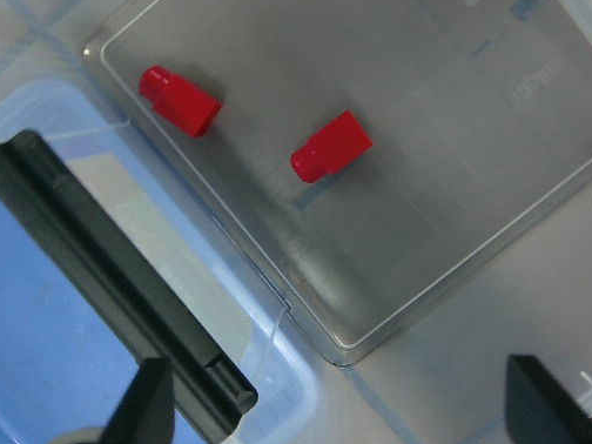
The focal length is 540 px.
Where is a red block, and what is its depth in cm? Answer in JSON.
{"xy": [181, 102], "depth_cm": 38.8}
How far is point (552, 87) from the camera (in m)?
0.418
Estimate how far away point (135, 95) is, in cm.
42.3
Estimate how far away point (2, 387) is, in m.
0.445
